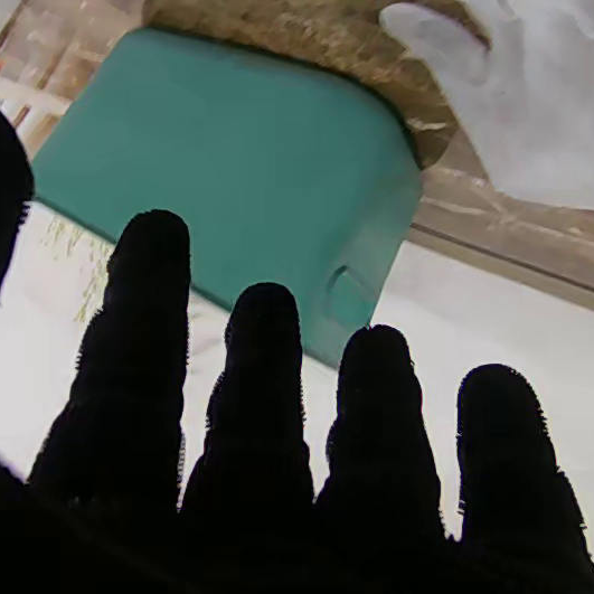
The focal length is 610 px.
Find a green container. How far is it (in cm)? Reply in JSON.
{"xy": [210, 131], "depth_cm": 36.3}
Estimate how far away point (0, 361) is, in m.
0.848
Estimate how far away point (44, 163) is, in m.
0.404
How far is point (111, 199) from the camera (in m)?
0.365
